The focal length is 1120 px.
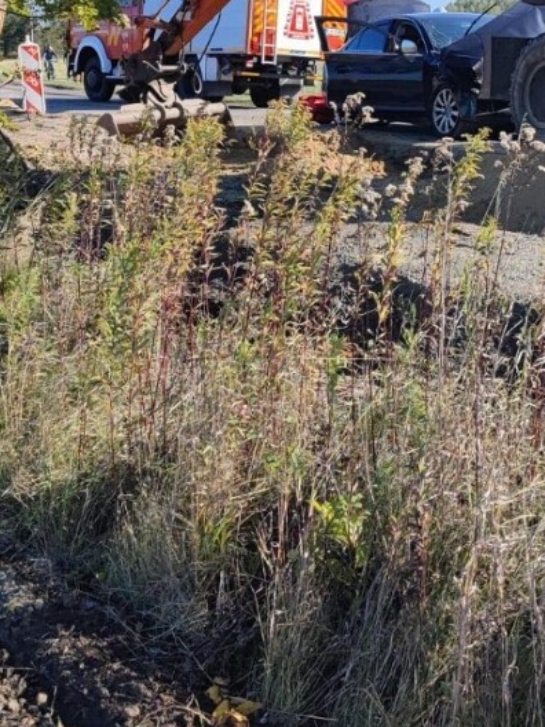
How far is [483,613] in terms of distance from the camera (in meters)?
2.67

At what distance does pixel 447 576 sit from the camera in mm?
2979

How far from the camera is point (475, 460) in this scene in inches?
116

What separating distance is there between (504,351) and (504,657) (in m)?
2.82

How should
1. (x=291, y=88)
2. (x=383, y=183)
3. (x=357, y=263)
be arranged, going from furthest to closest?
(x=291, y=88), (x=383, y=183), (x=357, y=263)

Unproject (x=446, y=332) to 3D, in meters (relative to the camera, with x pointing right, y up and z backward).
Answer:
(0.59, 0.10, -3.78)

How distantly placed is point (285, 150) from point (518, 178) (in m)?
6.79

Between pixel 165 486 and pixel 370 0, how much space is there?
2200 centimetres

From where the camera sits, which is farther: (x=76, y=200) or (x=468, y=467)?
(x=76, y=200)

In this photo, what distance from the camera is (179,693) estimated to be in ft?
9.89

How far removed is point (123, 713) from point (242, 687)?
1.12 ft

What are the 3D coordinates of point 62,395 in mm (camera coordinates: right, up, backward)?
(-774, -109, -4314)

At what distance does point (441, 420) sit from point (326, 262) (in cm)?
109

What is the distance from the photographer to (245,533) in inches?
137

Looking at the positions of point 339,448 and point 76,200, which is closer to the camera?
point 339,448

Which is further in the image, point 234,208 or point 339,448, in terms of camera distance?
point 234,208

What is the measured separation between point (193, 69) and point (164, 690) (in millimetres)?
19755

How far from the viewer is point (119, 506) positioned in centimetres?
369

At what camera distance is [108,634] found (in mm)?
3285

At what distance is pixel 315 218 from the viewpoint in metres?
4.74

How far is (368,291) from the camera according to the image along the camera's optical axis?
392 centimetres

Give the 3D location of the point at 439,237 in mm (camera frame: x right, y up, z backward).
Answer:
(546, 409, -3623)

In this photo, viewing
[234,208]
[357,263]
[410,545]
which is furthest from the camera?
[234,208]
